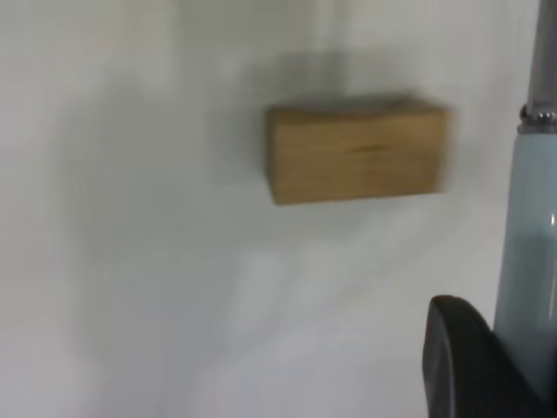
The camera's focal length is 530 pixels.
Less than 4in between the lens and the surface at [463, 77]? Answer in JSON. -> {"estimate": false}
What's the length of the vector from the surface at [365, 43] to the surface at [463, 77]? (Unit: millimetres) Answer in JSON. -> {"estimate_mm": 41}
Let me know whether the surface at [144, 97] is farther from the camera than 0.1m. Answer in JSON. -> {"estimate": true}
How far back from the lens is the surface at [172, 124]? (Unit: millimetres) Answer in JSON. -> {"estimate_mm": 198}
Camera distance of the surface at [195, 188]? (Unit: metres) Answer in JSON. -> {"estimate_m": 0.208}
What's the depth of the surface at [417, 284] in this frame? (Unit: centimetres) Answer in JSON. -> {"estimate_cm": 23.8}
